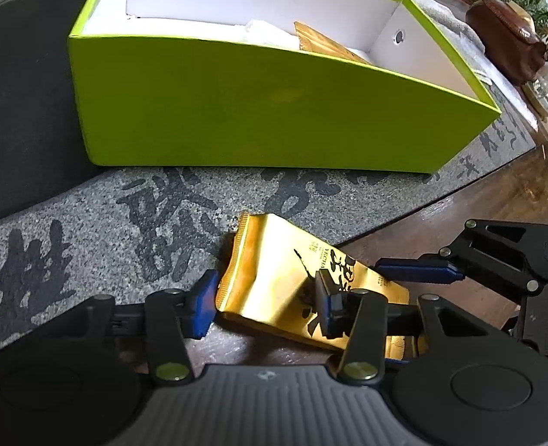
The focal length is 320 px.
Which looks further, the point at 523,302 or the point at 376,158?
the point at 376,158

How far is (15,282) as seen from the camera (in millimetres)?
130

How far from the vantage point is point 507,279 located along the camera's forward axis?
0.458 feet

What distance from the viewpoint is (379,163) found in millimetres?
233

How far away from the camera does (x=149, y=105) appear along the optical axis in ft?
0.45

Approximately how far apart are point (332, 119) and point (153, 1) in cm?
20.7

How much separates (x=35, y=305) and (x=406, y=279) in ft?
0.71

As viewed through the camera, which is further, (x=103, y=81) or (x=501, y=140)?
(x=501, y=140)

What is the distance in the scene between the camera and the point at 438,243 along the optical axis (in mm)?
244

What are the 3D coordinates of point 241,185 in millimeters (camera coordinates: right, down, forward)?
(-20, -24, 201)

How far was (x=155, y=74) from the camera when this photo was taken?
0.12 meters

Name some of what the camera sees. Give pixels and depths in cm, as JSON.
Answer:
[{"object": "grey mat", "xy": [43, 232], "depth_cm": 14.6}, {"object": "pouch", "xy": [282, 275], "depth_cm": 15.3}, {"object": "green box", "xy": [260, 111], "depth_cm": 15.9}]

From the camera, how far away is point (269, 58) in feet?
0.42

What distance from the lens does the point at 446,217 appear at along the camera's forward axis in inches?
10.27

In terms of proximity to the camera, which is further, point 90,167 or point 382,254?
point 382,254

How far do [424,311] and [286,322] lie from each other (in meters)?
0.08

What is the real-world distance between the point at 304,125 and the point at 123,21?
20.4 centimetres

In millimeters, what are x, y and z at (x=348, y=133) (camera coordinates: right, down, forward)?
(47, -55, 191)
